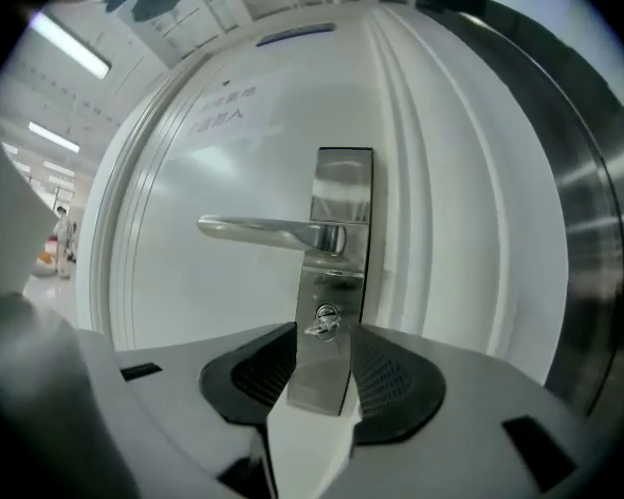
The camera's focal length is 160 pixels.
Point column 332, row 289 nearer to the lens than the lever handle at column 259, row 230? Yes or no?
Answer:
no
Quick one: depth of the lock plate at column 343, row 187? Roughly is fine. Write numbers in words.
Answer:
seventeen centimetres
Guess how far point column 372, row 281 is from the lens. Roughly is fine. Write numbers in words.
Answer:
fifteen centimetres
Camera-to-key at column 323, row 322 range? Roughly is fine. Write numbers in words.
Answer:
fifteen centimetres
Is point column 270, row 183 at less than 30 centimetres from the camera? Yes or no?
Answer:
yes
Find the depth of point column 427, row 208. Roughly is fine. Write numbers in words.
Answer:
twelve centimetres
